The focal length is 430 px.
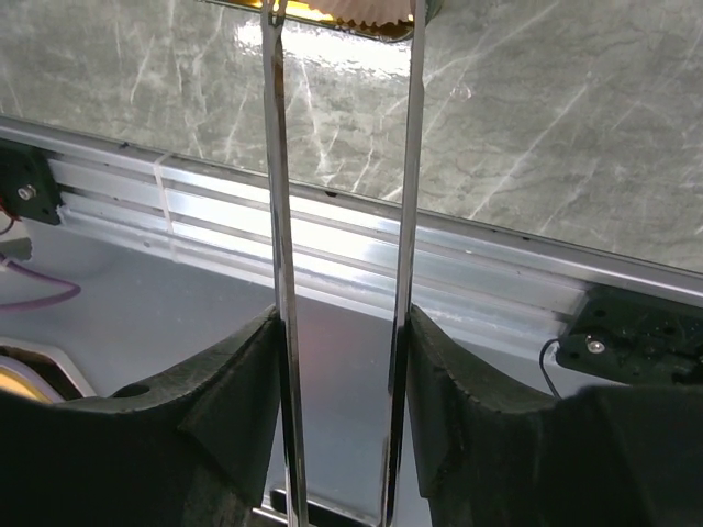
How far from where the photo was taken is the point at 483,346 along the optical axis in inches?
12.54

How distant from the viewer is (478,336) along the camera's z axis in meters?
0.32

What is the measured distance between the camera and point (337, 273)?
1.051 feet

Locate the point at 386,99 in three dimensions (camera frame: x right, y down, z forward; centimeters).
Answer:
(1.4, -8.8, 23.6)

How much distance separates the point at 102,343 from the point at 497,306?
0.43 m

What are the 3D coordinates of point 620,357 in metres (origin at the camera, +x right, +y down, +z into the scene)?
(0.170, 0.063, 0.280)

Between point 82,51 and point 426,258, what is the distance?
25.9 centimetres

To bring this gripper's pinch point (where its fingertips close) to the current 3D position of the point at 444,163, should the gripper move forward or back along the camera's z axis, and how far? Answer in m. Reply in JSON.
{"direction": "forward", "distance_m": 0.098}

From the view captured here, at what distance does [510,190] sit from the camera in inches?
9.66

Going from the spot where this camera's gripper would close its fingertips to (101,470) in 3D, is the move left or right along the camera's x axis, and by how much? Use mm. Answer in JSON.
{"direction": "left", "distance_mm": 25}

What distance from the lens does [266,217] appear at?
309mm

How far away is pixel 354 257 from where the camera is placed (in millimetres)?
307

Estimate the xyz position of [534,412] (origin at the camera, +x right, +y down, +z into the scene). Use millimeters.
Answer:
(17, 15, 42)

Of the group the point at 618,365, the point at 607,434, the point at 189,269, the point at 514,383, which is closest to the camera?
the point at 607,434

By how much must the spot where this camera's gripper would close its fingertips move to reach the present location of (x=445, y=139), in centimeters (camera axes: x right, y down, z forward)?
(5.3, -8.6, 9.0)

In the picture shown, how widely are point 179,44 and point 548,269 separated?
260 mm

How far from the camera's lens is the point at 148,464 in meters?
0.06

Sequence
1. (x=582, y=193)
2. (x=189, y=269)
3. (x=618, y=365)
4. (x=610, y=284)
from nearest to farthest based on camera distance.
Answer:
(x=582, y=193) → (x=610, y=284) → (x=618, y=365) → (x=189, y=269)

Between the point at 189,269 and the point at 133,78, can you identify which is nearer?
the point at 133,78

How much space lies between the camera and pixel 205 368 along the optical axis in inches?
3.52

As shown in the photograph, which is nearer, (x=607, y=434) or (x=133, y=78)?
(x=607, y=434)

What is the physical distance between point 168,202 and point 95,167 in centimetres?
6.5

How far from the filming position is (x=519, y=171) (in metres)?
0.24

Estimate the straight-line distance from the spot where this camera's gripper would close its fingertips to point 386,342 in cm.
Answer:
20.6

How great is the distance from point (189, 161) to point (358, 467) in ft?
1.21

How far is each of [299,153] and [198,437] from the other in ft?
0.73
